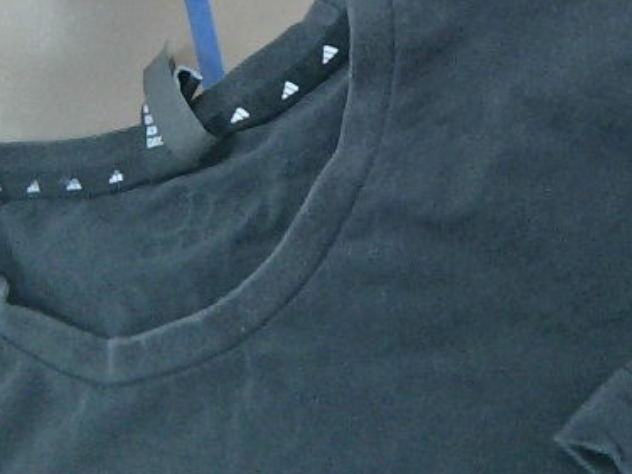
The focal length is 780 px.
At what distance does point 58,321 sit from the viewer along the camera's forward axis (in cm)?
29.6

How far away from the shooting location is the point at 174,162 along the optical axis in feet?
0.93

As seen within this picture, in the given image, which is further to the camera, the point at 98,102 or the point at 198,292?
the point at 98,102

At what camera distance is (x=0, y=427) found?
0.30 meters

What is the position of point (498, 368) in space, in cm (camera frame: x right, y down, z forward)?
(5.2, 3.8, 22.2)

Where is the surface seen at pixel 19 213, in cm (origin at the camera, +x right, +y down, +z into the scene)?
(-11.5, -1.0, 31.8)

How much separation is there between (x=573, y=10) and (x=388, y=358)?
0.393ft

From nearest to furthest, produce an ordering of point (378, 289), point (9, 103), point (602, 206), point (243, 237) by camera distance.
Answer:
point (602, 206) → point (378, 289) → point (243, 237) → point (9, 103)

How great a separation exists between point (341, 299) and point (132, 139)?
10.7 centimetres

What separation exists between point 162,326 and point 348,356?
0.222ft

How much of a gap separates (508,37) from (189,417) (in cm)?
16.0

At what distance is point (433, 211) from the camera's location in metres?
0.24

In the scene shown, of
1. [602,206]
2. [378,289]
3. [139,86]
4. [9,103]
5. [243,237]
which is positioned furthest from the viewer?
[9,103]

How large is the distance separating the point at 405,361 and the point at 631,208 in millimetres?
80

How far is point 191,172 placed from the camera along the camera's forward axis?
0.28 metres

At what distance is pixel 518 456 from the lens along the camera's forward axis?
0.709 feet

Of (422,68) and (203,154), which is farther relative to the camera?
(203,154)

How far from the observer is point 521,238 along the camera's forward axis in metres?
0.22

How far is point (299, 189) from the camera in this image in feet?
0.86

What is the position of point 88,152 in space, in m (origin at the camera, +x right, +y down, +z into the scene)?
(-0.086, -0.033, 0.306)

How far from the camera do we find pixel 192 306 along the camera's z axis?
0.893ft

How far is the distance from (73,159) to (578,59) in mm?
193

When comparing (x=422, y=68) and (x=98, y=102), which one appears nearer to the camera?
(x=422, y=68)
